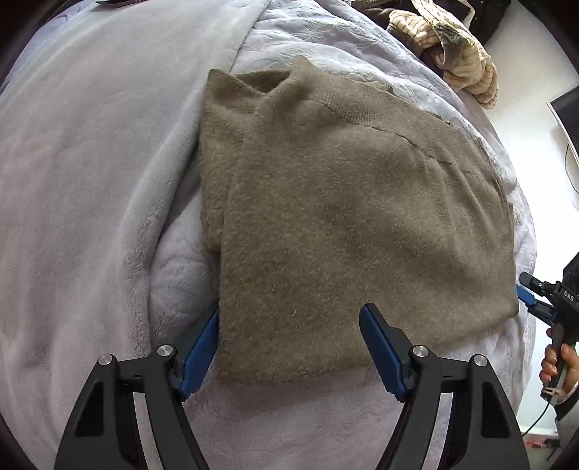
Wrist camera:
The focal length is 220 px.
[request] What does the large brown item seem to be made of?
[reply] Soft, fuzzy knit fabric
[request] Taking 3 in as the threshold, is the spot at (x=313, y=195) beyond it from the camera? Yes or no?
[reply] Yes.
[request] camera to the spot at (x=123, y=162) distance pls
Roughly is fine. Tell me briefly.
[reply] The estimated depth of the spot at (x=123, y=162) from the camera is 5 in.
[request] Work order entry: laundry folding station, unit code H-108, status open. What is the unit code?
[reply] The unit code is H-108.
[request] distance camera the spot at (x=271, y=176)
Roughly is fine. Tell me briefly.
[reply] Along the camera's viewing axis, the spot at (x=271, y=176) is 5 in out.
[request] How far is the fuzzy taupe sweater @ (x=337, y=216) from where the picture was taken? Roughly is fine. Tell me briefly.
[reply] In camera coordinates, the fuzzy taupe sweater @ (x=337, y=216) has a depth of 6 in.
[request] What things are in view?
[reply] Folded brown garment, grey bedding, plaid cloth, black grippers, a hand
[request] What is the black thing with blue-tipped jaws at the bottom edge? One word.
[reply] Gripper
